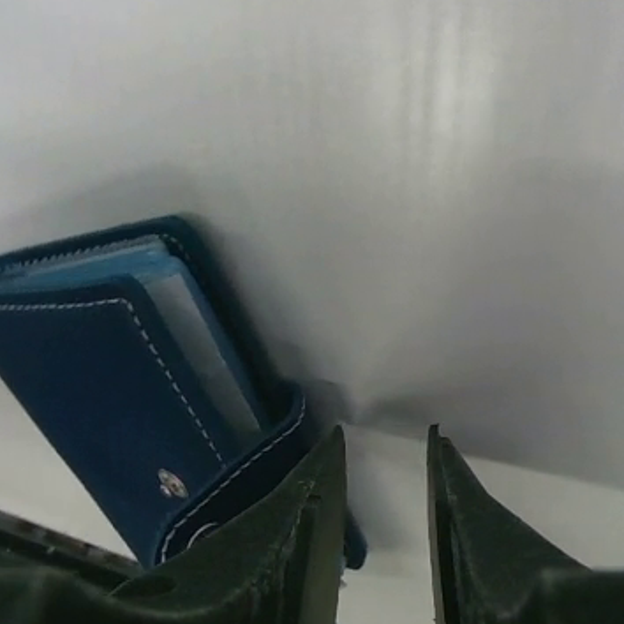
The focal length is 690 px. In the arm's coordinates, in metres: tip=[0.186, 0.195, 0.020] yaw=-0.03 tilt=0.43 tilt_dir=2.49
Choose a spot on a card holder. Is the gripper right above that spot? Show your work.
Card holder: pixel (85, 353)
Where the gripper would land: (398, 427)
Error right in the picture ≈ -0.061 m
Error up in the picture ≈ 0.021 m
Picture right, in the arm's axes = (cos(yaw), sin(yaw)) = (cos(-0.03), sin(-0.03)) = (1.000, -0.030)
Picture up, in the arm's axes = (-sin(yaw), cos(yaw)) = (0.030, 1.000)
Move = error right · picture right + error up · picture up = -0.061 · (1.000, -0.030) + 0.021 · (0.030, 1.000) = (-0.060, 0.023) m
Target = tip + move = (0.186, 0.195) + (-0.060, 0.023) = (0.126, 0.218) m
Distance to move = √((-0.060)² + 0.023²) = 0.064 m
Lined up (within 0.02 m)? 0.064 ≥ 0.02, so no
